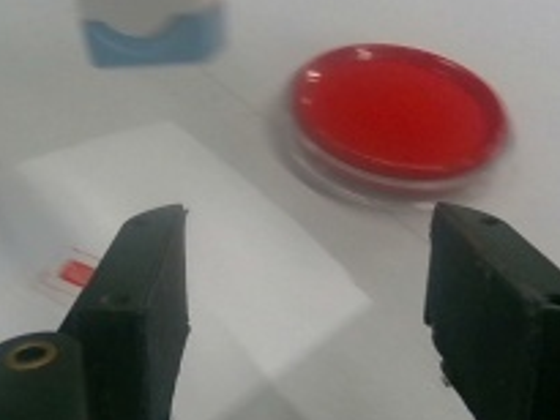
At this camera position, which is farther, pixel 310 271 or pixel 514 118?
pixel 514 118

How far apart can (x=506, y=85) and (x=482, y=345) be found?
0.623 ft

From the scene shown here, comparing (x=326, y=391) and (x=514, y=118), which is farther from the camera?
(x=514, y=118)

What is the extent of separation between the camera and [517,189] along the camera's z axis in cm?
20.5

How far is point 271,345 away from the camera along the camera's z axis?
0.504 feet

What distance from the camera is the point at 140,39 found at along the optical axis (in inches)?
4.31

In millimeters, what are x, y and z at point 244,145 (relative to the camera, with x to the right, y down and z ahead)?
(-13, -23, 209)

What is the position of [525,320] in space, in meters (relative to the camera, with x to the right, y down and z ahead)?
(0.030, 0.014, 0.074)

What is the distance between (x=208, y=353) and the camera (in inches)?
5.90

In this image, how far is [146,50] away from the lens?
11.1 cm

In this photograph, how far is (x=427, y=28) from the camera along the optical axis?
0.28 metres

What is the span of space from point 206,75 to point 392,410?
0.495 feet

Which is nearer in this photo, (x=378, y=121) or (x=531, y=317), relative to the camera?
(x=531, y=317)

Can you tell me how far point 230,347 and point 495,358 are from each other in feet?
0.27

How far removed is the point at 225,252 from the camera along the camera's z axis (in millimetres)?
174

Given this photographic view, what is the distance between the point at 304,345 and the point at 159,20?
8.9 centimetres

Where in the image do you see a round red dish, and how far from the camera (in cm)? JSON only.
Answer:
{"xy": [400, 107], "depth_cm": 21.0}

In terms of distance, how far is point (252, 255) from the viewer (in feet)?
0.57
